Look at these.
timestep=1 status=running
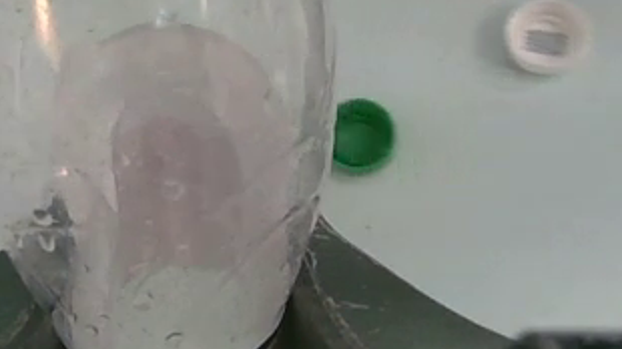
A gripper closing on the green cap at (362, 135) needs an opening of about 2.4 centimetres.
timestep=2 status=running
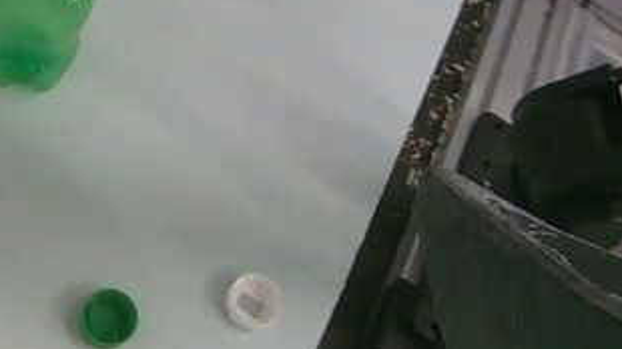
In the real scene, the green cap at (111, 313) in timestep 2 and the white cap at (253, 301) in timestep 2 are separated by 8.6 centimetres, point to point.
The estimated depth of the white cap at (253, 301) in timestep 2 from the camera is 45.3 centimetres.
